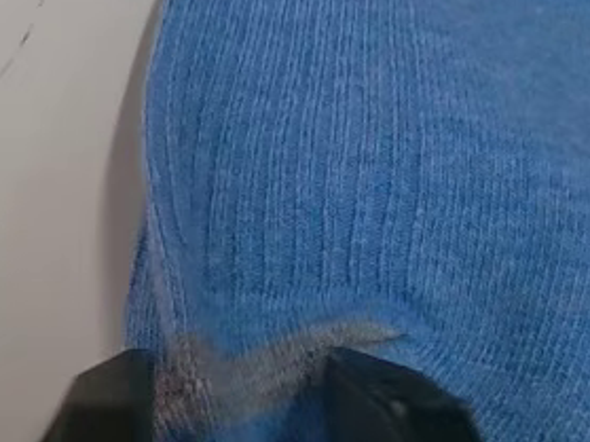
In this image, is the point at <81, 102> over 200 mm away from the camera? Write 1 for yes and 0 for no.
0

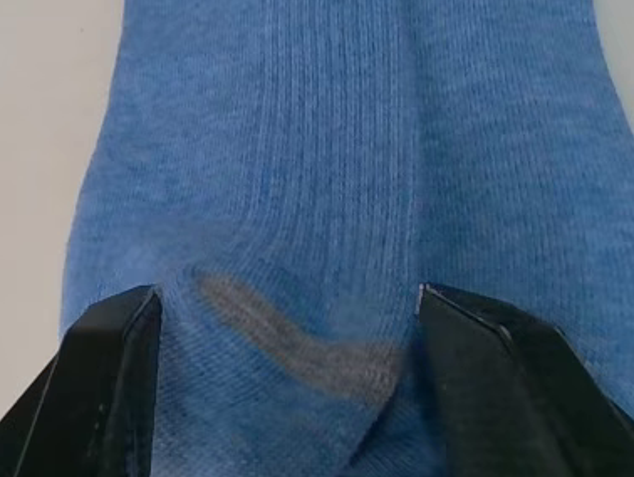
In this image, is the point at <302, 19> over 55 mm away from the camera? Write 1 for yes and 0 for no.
1

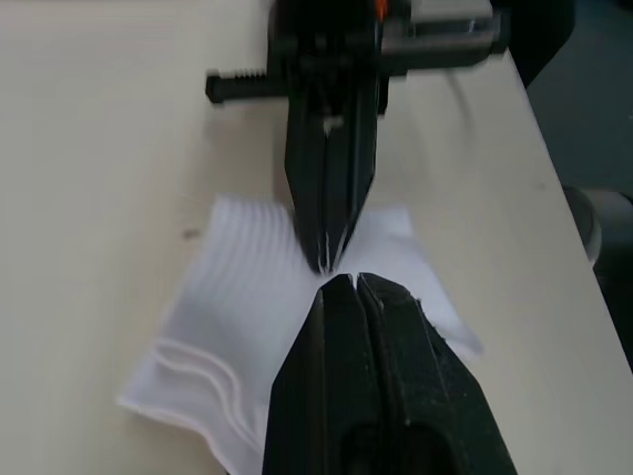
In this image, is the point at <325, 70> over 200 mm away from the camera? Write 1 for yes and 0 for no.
0

